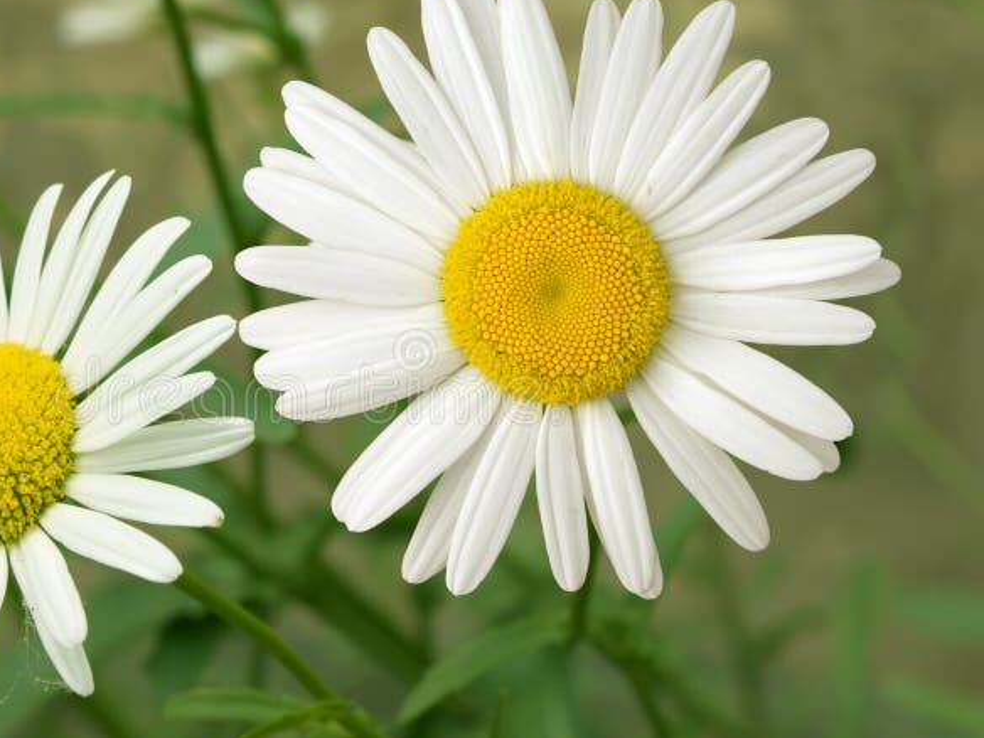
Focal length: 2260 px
Need depth of the daisy petal at <533, 81> from the camera. About 17.7 cm from the camera.
Now find how far the yellow pollen disc at <555, 292> is from the large daisy flower at <555, 280>. I'd say 0.1 cm.
narrower than 8 cm, the large daisy flower at <555, 280>? yes
I'd like the distance from the camera to the large daisy flower at <555, 280>. Close to 17.7 cm.
Width of the yellow pollen disc at <555, 292> greater than 4 cm? no
